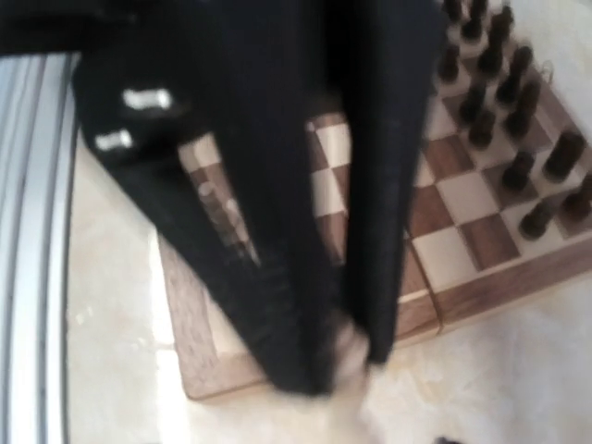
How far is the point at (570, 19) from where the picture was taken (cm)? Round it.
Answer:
36 cm
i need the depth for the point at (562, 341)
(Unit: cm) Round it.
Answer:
25 cm
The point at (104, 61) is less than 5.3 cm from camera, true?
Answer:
No
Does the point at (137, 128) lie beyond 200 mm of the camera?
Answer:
No
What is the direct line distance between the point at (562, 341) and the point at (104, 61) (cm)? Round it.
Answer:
28 cm
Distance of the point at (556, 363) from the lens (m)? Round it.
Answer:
0.25 m
